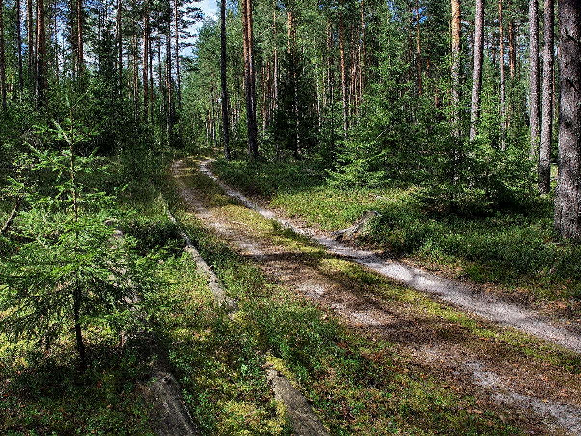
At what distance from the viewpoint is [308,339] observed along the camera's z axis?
5.28 m

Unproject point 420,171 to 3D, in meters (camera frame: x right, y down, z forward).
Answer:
(3.87, -1.38, 11.62)

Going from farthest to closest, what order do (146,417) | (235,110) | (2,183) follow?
(235,110) → (2,183) → (146,417)

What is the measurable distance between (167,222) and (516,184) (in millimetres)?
11113

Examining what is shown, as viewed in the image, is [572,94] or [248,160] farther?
[248,160]

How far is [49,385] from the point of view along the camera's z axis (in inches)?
150

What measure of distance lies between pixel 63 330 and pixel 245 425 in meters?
2.62

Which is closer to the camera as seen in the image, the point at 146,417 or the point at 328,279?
the point at 146,417

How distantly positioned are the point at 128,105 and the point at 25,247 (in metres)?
28.4

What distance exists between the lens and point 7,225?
19.7 feet

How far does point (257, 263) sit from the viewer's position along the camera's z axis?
352 inches

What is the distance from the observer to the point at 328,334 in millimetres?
5440

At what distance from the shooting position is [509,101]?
143 feet

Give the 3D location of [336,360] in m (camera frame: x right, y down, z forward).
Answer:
(0.58, 1.81, 4.90)

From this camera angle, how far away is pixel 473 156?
12771 millimetres

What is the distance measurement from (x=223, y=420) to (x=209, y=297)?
9.05 ft

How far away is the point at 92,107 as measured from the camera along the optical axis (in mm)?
13387

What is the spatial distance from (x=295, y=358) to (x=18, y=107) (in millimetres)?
17341

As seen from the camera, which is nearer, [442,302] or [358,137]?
[442,302]

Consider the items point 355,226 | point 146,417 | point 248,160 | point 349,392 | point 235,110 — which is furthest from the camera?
point 235,110

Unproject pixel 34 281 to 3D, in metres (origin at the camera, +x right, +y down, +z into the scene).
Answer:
(-2.36, 0.58, 3.46)

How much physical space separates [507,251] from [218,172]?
61.8 feet

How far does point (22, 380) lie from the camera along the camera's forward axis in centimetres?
379
